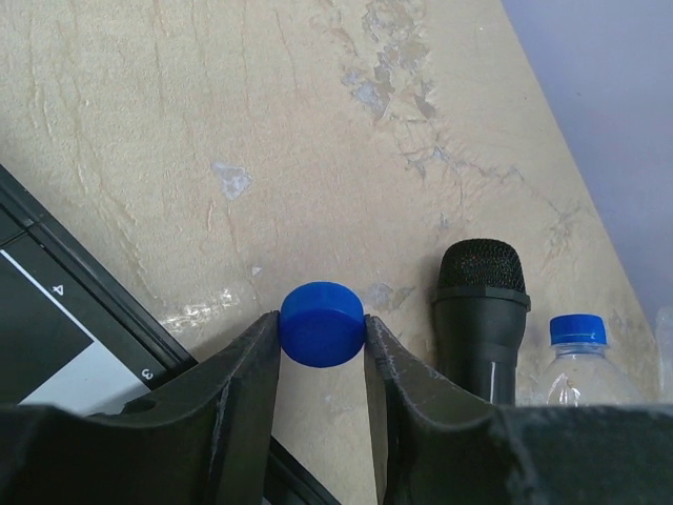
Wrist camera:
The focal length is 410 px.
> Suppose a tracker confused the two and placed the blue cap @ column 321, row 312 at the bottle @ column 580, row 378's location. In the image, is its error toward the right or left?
Right
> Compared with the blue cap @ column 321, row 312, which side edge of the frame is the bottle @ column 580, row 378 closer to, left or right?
Right
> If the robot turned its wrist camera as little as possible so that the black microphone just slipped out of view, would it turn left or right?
Left
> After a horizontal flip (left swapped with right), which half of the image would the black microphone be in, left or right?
Left
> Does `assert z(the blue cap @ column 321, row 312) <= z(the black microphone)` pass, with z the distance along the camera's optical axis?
Yes
